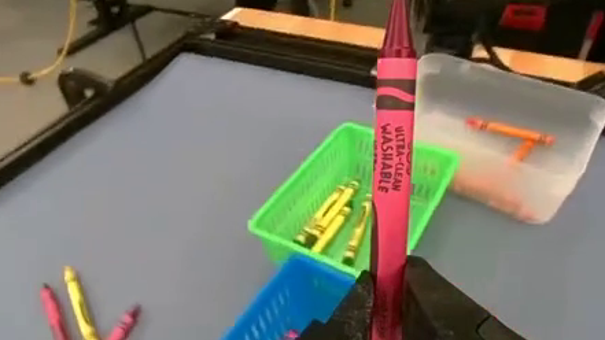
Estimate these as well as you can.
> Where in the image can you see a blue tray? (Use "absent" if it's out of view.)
275,324
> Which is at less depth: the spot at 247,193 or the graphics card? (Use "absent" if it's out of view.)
absent
